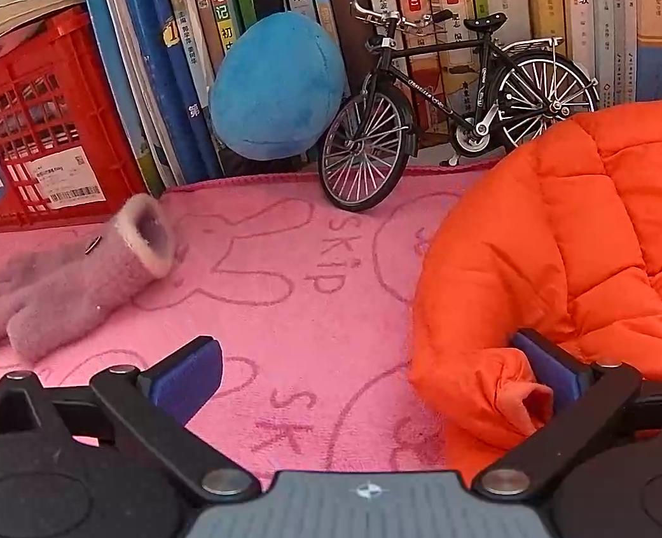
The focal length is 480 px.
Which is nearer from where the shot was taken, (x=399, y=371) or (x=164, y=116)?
(x=399, y=371)

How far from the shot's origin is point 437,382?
119 millimetres

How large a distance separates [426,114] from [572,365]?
0.180m

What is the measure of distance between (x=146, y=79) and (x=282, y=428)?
210 millimetres

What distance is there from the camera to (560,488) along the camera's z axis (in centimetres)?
5.6

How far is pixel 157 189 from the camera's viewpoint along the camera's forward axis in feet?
0.966

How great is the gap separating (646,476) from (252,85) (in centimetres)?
21.3

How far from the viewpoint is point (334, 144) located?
0.809ft

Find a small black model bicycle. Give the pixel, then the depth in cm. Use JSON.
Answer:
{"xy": [453, 96], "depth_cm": 24.8}

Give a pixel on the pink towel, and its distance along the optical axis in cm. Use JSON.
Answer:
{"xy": [306, 300], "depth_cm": 19.8}

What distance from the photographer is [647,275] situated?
0.135 m

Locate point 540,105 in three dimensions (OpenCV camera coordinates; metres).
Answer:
(0.111, -0.086, 0.225)

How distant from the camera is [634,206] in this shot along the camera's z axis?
15.1cm

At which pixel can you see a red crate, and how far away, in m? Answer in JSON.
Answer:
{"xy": [7, 122], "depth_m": 0.271}

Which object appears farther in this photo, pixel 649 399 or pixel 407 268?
pixel 407 268

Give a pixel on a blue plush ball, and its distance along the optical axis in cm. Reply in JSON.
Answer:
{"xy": [275, 89], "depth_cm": 21.0}

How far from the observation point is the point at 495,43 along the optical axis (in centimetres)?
22.6

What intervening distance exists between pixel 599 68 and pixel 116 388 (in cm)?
28.2

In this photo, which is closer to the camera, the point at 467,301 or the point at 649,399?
the point at 649,399

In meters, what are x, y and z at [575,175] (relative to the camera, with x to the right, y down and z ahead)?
(0.098, -0.037, 0.170)

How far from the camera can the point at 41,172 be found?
290mm
